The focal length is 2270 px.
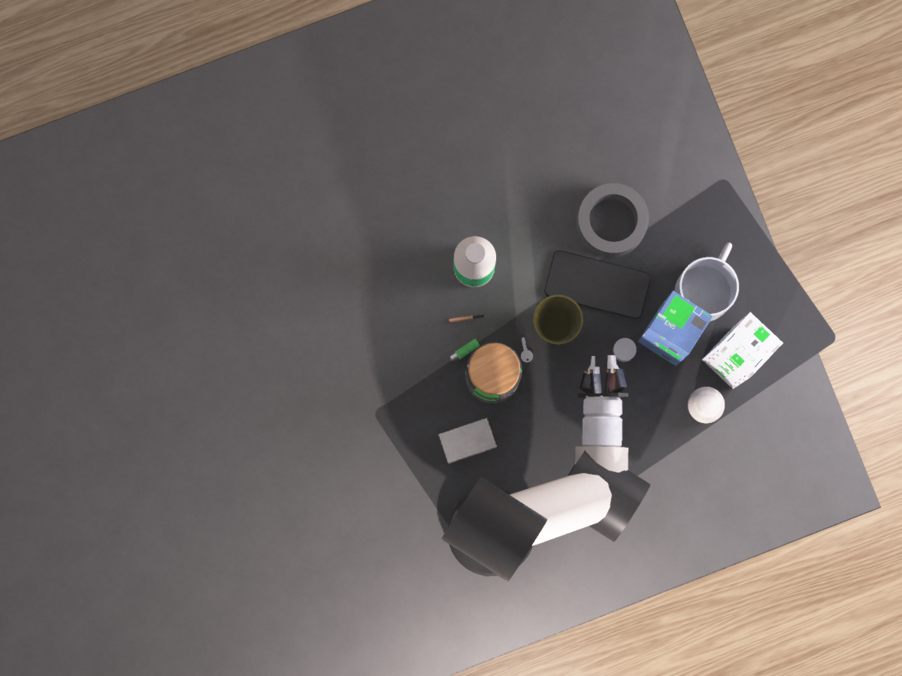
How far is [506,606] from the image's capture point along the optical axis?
11.635 feet

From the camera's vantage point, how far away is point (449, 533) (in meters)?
3.182

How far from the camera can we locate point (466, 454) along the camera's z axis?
354.6 cm

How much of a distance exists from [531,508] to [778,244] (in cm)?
132.6

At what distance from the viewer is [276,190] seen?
3616mm

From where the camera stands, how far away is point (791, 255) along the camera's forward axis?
4.374 meters

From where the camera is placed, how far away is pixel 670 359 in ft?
11.654

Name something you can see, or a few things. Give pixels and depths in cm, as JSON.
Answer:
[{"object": "ball", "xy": [706, 405], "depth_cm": 352.3}, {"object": "mug", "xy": [709, 284], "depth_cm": 359.7}]

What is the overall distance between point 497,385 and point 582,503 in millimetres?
239

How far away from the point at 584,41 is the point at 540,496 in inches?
31.56

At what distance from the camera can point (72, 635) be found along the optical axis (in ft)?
11.615

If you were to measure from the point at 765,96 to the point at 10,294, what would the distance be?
1.590 meters

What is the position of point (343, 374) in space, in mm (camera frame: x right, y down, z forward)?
(-170, 58, 3585)

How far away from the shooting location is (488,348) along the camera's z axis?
11.325 ft

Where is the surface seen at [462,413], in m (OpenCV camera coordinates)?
(0.018, 0.119, 3.578)
